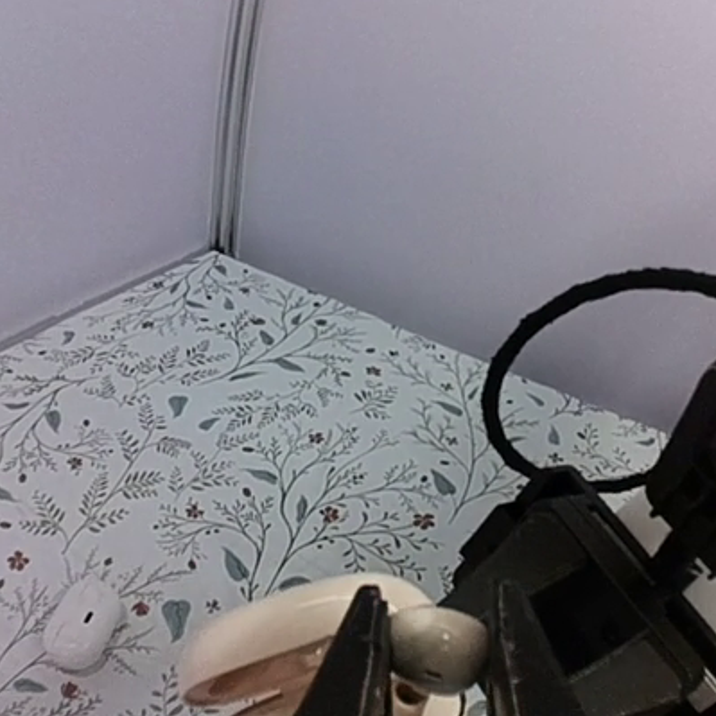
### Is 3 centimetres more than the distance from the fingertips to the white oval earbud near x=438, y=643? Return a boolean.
True

